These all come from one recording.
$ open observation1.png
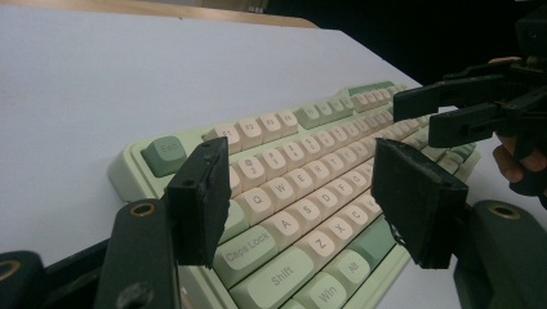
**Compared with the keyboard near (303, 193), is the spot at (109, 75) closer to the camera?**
nope

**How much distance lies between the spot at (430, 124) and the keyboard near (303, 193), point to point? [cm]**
9.7

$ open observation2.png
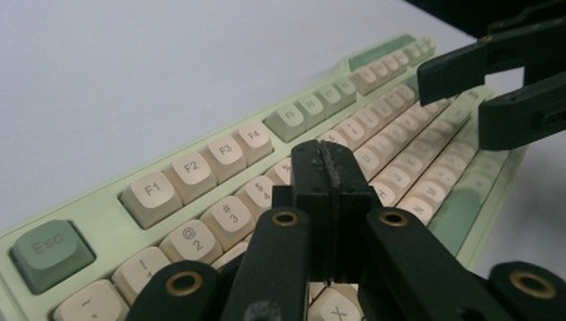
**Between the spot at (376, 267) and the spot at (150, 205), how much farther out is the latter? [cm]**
5.1

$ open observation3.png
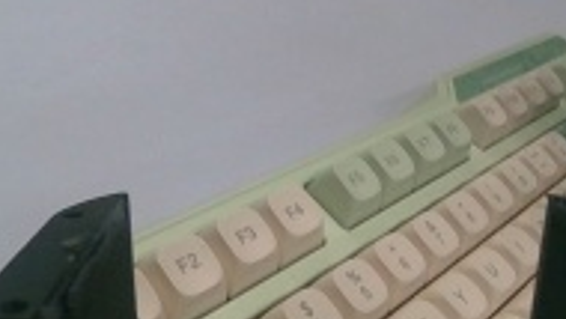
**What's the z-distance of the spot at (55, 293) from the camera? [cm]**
7.0

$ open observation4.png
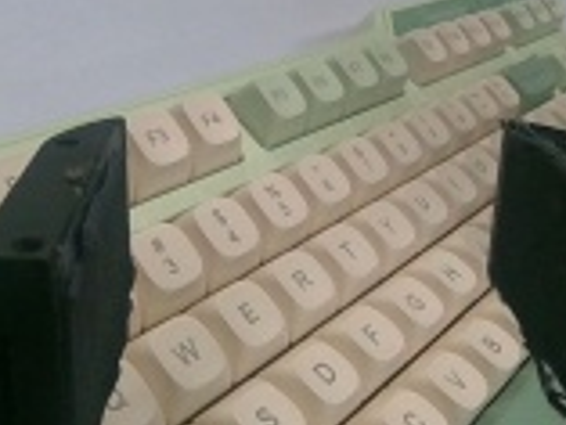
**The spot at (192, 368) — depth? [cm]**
14.8

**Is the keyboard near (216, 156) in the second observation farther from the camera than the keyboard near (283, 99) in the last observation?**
nope

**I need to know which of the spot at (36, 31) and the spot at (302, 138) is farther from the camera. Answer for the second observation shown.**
spot at (36, 31)

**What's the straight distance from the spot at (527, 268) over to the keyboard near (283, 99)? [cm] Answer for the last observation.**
12.2

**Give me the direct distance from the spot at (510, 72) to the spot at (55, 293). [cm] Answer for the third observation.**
27.1

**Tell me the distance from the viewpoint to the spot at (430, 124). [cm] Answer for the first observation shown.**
18.4

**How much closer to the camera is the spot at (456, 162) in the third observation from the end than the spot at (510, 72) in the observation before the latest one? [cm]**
10.0

